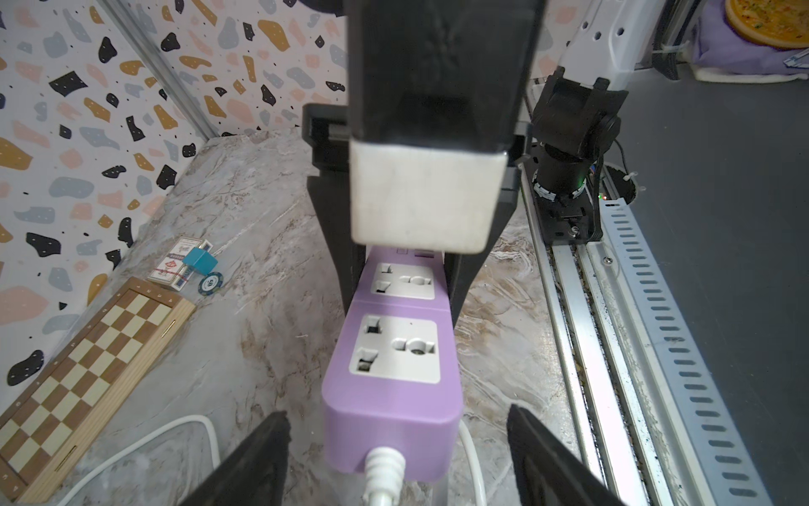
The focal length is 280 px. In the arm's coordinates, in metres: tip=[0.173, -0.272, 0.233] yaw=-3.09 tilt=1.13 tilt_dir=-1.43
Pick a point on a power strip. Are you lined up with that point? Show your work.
Power strip: at (389, 412)
Where the gripper would land if lowered vertically: (399, 423)
Error right in the picture ≈ 0.002 m
Error up in the picture ≈ -0.002 m
Picture right, in the arm's axes = (cos(yaw), sin(yaw)) = (cos(-3.09), sin(-3.09)) = (-0.999, -0.052)
Picture up, in the arm's axes = (-sin(yaw), cos(yaw)) = (0.052, -0.999)
Move = error right * picture right + error up * picture up = 0.002 * (-0.999, -0.052) + (-0.002) * (0.052, -0.999) = (-0.002, 0.002) m
New position = tip + move = (0.173, -0.272) + (-0.002, 0.002) = (0.171, -0.270) m
Distance to move = sqrt((-0.002)^2 + 0.002^2) = 0.003 m
Lined up (within 0.02 m)? 0.003 < 0.02, so yes
